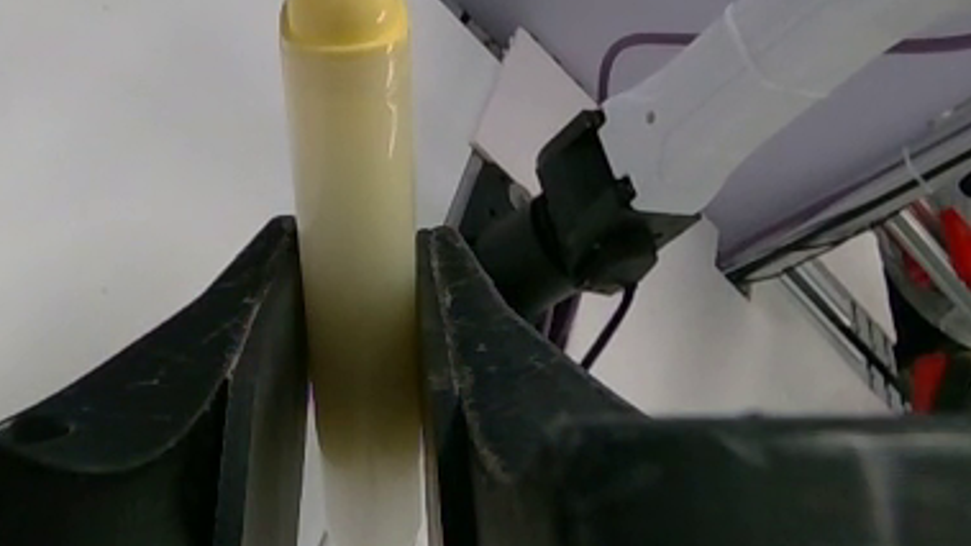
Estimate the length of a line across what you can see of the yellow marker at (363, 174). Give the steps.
Physical size ~ 1.4 cm
Endpoints: (295, 177), (413, 173)
Apparent size = sqrt((413 - 295)**2 + (177 - 173)**2) = 118 px
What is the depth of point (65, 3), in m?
0.516
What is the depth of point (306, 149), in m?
0.116
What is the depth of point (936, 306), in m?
1.458
